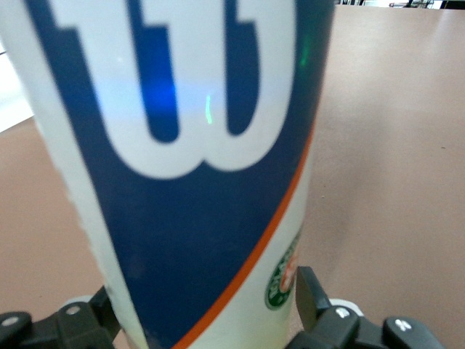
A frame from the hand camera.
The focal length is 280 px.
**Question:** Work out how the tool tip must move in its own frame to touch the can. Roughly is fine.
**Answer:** 0 cm to the left, 9 cm up, 9 cm back

